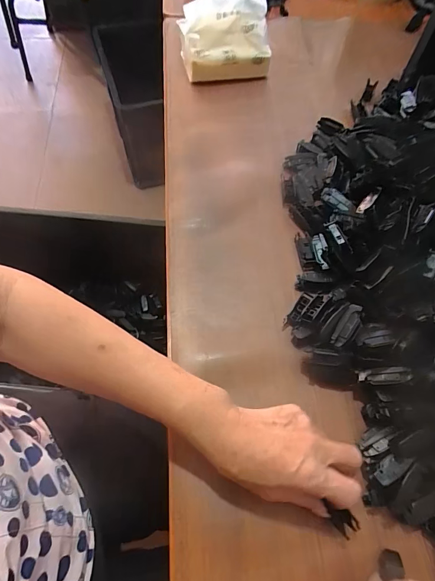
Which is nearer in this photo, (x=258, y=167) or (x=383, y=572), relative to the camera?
(x=383, y=572)

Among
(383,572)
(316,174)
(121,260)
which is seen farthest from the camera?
(121,260)

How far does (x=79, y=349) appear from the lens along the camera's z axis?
28.9 centimetres

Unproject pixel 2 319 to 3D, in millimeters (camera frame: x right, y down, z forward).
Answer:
(-167, 23, 283)

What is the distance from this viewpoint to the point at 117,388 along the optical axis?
0.293 m

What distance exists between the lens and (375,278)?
38.5 cm

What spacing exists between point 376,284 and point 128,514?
0.381m

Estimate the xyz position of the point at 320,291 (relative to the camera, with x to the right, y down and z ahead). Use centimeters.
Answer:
(12.2, 0.2, 41.4)

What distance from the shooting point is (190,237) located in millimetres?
440

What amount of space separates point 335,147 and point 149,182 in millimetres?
821

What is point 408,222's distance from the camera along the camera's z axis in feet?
1.259

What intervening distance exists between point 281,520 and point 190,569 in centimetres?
8.7

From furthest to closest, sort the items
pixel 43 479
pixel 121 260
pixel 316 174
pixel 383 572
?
pixel 121 260
pixel 316 174
pixel 43 479
pixel 383 572

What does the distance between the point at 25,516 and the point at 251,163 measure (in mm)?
486

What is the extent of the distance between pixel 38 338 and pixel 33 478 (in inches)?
5.93

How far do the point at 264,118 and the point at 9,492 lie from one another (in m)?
0.592

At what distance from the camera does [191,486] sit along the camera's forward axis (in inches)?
12.59

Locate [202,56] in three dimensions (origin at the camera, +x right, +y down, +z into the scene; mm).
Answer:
(-22, -374, 585)

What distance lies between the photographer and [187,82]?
610mm

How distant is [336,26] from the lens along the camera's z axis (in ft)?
2.350

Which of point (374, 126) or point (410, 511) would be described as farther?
point (374, 126)

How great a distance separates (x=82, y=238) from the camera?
92.8cm

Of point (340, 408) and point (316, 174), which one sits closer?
point (340, 408)
